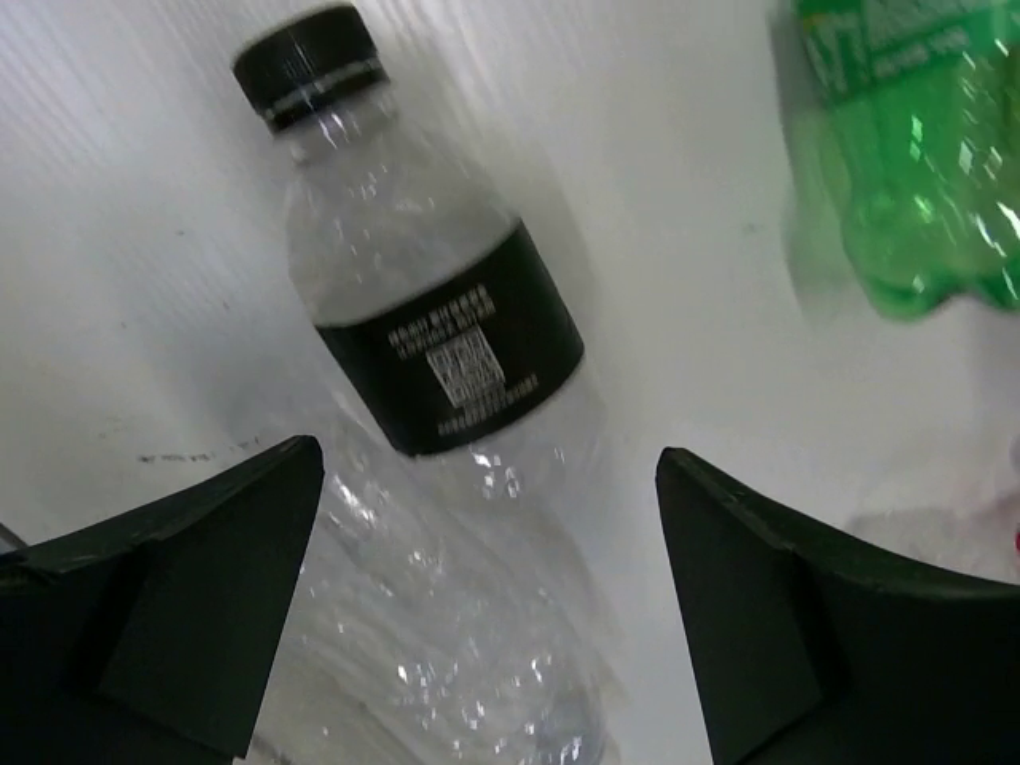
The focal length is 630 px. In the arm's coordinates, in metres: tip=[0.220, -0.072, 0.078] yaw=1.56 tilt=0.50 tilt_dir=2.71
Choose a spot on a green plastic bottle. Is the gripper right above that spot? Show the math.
Green plastic bottle: at (909, 144)
Spot straight below the gripper: (476, 432)
Offset right in the image ≈ 0.112 m
Offset up in the image ≈ 0.068 m
Image right, in the arm's axes = (cos(yaw), sin(yaw)) = (cos(1.56), sin(1.56)) = (0.011, 1.000)
Image up, in the arm's axes = (-sin(yaw), cos(yaw)) = (-1.000, 0.011)
Move = offset right × image right + offset up × image up = 0.112 × (0.011, 1.000) + 0.068 × (-1.000, 0.011) = (-0.067, 0.113) m
New position = tip + move = (0.220, -0.072) + (-0.067, 0.113) = (0.153, 0.041) m
Length of the move = √((-0.067)² + 0.113²) = 0.131 m
Lined up (within 0.02 m)? 0.131 ≥ 0.02, so no
